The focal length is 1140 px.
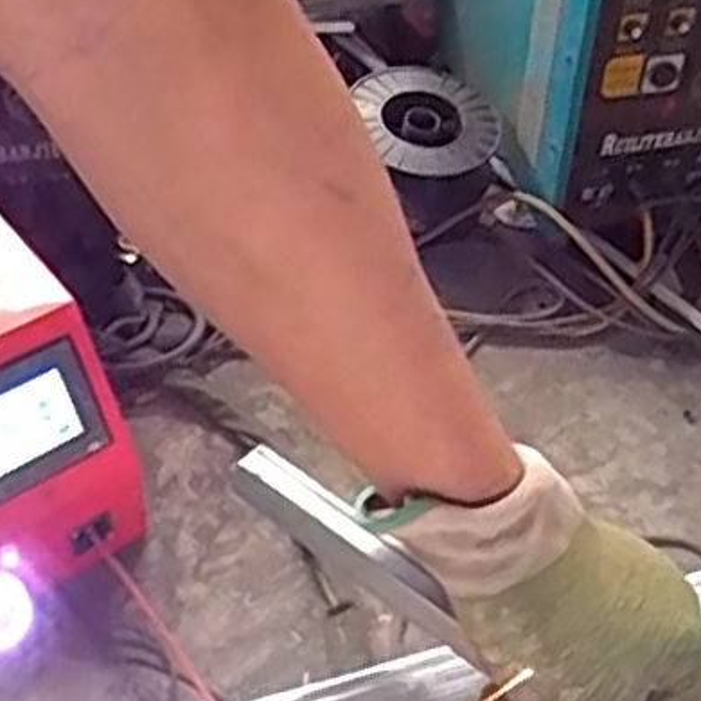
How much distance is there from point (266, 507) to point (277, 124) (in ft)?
4.119

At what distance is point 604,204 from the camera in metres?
1.827

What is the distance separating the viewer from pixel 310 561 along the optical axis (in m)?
1.519

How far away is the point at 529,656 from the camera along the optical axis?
432 millimetres

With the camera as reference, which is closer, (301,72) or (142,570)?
(301,72)

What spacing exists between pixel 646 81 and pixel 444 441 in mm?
1390

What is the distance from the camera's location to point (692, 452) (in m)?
1.709

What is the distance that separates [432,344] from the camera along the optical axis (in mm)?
421

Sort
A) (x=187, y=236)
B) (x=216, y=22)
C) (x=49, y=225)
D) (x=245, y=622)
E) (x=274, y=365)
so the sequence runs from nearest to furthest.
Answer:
(x=216, y=22)
(x=187, y=236)
(x=274, y=365)
(x=245, y=622)
(x=49, y=225)

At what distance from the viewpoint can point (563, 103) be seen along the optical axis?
64.99 inches

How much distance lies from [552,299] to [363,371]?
147.3 cm

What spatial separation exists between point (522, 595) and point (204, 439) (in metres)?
1.227

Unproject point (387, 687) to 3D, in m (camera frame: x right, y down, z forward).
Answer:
(0.017, 0.153, 0.523)

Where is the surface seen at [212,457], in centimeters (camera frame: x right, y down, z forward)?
(-19.3, 15.0, 163.3)

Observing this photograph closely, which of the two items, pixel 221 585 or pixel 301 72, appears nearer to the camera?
pixel 301 72

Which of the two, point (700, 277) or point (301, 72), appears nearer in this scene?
point (301, 72)

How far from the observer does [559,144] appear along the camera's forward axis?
1703mm

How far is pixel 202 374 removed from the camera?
1704mm

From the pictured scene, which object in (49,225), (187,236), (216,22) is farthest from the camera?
(49,225)

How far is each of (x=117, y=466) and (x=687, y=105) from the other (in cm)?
103.3

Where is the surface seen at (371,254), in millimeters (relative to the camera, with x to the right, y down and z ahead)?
(7, -34, 398)

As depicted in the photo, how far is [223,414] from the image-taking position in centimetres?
166.4

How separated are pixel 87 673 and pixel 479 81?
1134mm
